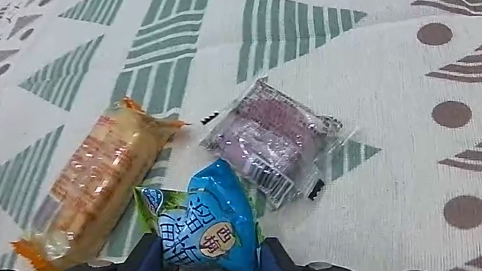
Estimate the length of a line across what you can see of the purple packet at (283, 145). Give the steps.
Real span ≈ 4.7 cm
Endpoints: (234, 102), (312, 171)
Span in pixels = √((312 − 234)² + (171 − 102)²) = 104 px
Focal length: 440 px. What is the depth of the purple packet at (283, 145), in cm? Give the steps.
Distance = focal length × real span ÷ span in pixels = 440 × 4.7 ÷ 104 = 19.9 cm
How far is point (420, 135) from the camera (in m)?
0.174
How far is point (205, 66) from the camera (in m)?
0.247
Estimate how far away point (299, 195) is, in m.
0.181
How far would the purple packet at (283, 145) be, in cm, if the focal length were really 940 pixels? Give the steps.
Distance = focal length × real span ÷ span in pixels = 940 × 4.7 ÷ 104 = 42.5 cm
